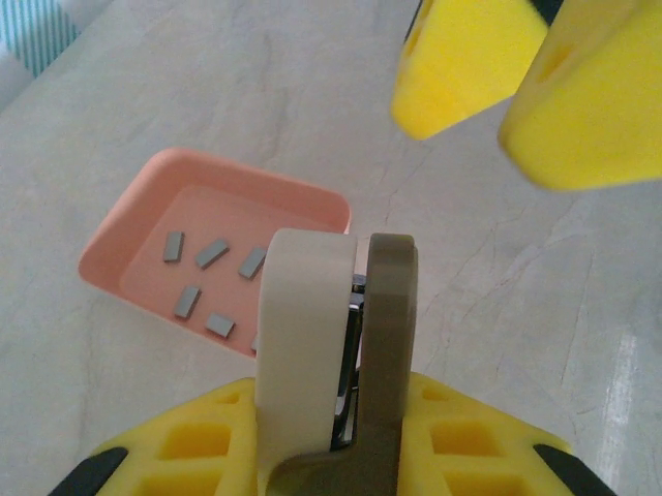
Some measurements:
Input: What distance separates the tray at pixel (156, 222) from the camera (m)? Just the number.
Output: 0.354
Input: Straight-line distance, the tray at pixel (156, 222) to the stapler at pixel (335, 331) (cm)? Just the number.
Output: 32.5
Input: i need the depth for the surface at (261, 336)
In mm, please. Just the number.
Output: 69
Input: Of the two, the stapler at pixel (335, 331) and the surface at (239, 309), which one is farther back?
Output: surface at (239, 309)
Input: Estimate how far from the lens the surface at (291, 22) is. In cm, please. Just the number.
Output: 46.6
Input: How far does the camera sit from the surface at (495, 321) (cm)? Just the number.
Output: 28.0
